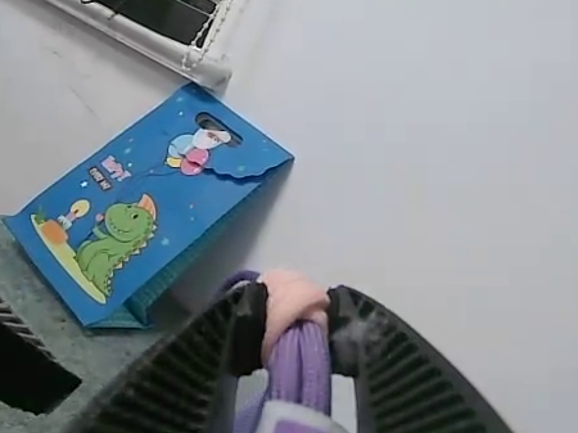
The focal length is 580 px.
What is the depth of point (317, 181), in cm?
59.9
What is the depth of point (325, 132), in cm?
60.1
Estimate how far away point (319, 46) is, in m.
0.617
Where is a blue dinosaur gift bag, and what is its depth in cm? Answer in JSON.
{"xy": [113, 231], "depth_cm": 58.8}
